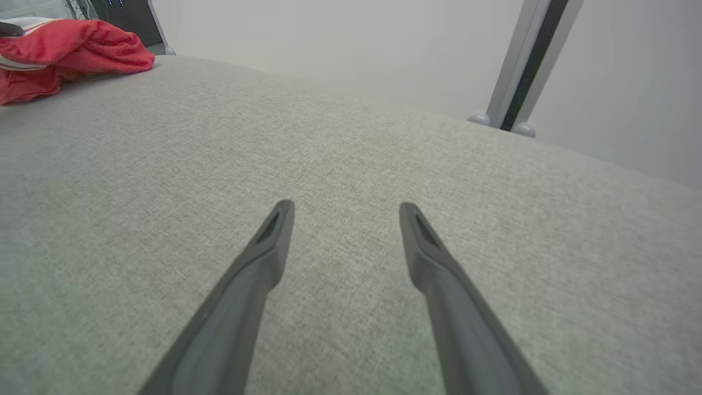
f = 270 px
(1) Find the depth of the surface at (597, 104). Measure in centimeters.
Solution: Depth: 39.3 cm.
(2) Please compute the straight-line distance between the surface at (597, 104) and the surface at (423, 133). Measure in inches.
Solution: approx 14.8 in
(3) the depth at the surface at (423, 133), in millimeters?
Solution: I'd say 214 mm.
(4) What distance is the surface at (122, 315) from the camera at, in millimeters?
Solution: Its depth is about 103 mm.
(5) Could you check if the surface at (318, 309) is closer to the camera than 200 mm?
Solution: Yes
